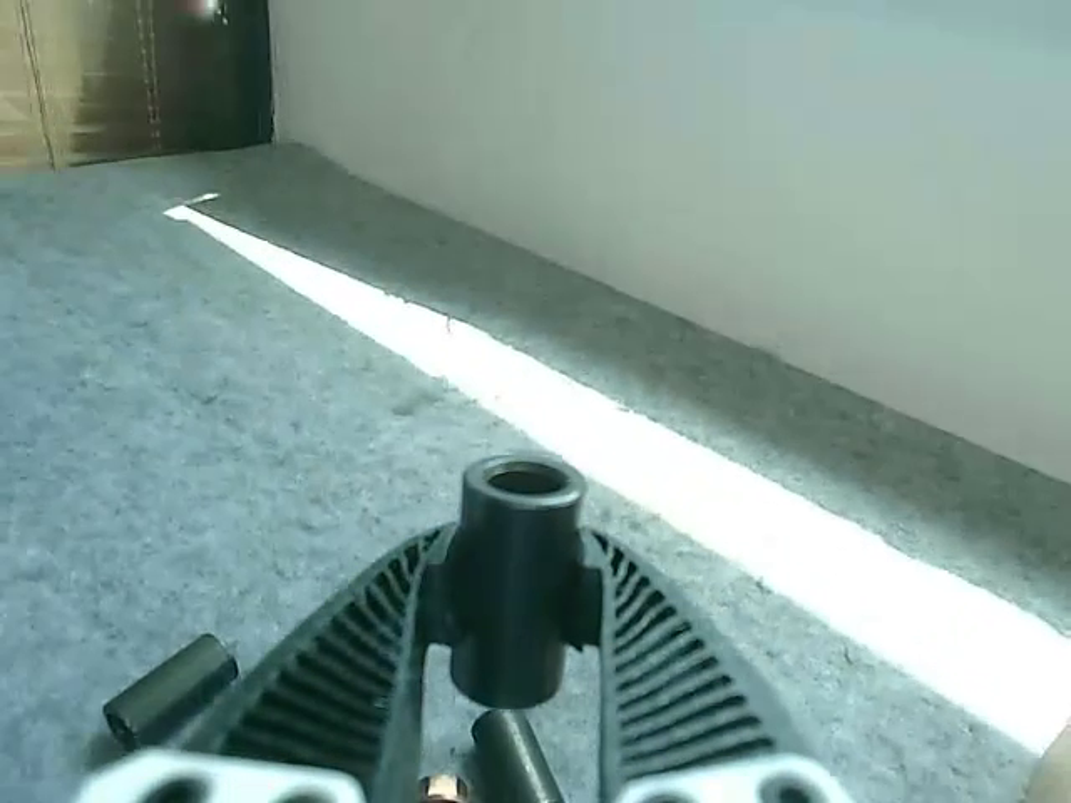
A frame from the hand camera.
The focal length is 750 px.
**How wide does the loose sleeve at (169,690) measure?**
1.8 cm.

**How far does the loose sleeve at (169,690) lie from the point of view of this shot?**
22.4 cm.

